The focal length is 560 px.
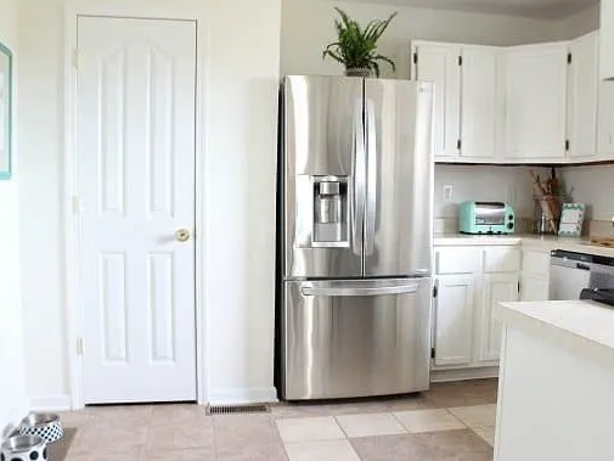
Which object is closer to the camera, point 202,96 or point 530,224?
point 202,96

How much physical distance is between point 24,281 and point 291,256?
1.41 meters

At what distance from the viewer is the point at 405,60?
3.90 meters

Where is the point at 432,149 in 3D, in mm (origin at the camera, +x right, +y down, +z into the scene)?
(715, -465, 3201)

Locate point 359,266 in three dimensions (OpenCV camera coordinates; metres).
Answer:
(0.29, 0.20, 3.12)

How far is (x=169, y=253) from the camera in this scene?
3.10m

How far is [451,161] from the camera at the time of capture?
377cm

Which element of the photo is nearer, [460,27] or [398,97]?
[398,97]

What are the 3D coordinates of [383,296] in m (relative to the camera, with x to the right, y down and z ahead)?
(0.43, 0.37, 3.16)

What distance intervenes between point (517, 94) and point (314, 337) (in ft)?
6.94

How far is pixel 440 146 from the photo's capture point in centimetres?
372

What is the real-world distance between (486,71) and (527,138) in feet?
1.70

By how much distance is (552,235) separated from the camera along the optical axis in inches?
150

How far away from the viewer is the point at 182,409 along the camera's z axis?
3082 millimetres

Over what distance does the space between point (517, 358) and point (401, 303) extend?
1.81 meters

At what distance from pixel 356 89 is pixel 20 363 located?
2282mm

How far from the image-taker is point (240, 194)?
3134 mm

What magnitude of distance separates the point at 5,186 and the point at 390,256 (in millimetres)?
2010

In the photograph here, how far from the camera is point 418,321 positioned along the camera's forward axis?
128 inches

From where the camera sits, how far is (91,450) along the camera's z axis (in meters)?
2.58
